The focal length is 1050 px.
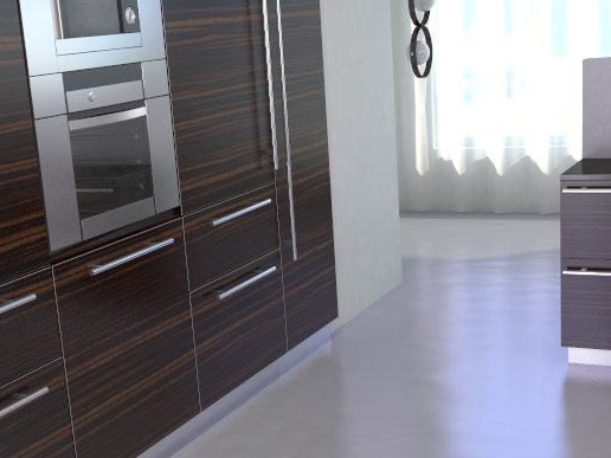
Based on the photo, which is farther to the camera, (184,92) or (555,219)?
(555,219)

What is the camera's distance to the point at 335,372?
4.84 meters

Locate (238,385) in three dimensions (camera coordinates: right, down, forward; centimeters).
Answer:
(-28, 66, 442)

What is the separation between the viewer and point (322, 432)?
4133mm

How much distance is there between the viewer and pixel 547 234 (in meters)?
7.42

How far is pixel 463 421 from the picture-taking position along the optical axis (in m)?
4.17

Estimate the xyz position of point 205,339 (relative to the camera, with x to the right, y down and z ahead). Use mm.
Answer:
(-399, 439, 4161)

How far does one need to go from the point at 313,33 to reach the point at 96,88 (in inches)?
69.1

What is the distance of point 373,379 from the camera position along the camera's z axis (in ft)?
15.5

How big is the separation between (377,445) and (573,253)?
130cm

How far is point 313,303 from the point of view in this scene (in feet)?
16.7

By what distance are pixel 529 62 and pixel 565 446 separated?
15.1 ft

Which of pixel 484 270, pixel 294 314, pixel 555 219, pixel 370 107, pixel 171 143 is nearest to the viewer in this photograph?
pixel 171 143

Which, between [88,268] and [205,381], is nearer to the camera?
[88,268]

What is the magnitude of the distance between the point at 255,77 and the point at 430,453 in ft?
5.69

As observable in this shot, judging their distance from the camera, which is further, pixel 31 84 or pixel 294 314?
pixel 294 314

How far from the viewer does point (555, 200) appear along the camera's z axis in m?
8.06

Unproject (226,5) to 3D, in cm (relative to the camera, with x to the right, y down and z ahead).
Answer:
(-32, -90, 427)

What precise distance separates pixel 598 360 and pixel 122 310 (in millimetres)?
2236

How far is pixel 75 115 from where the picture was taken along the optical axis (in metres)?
3.38

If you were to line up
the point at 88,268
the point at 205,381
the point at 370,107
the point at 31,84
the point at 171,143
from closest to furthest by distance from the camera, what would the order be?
the point at 31,84, the point at 88,268, the point at 171,143, the point at 205,381, the point at 370,107

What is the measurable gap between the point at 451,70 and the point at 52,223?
541 cm

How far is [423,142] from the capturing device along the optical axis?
27.5 ft
